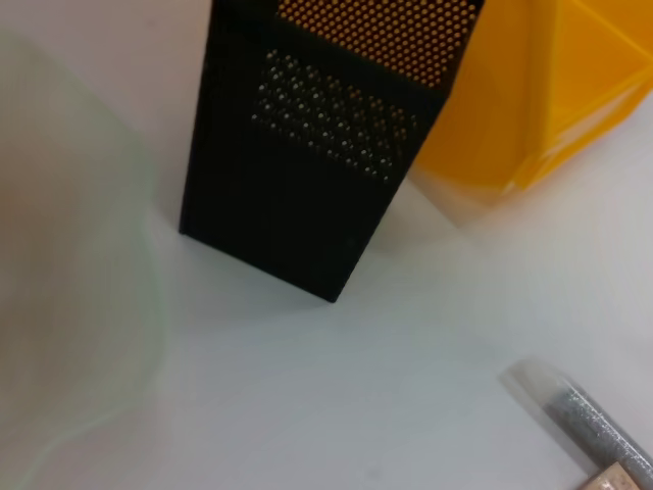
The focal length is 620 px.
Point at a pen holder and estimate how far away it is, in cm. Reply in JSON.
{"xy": [317, 153], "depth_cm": 20.0}
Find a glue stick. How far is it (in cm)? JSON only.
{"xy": [591, 424], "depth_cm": 24.5}
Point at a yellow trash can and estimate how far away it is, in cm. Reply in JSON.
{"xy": [531, 113], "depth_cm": 24.4}
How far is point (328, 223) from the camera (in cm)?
22.2
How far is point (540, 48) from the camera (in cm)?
23.0
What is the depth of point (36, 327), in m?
0.215
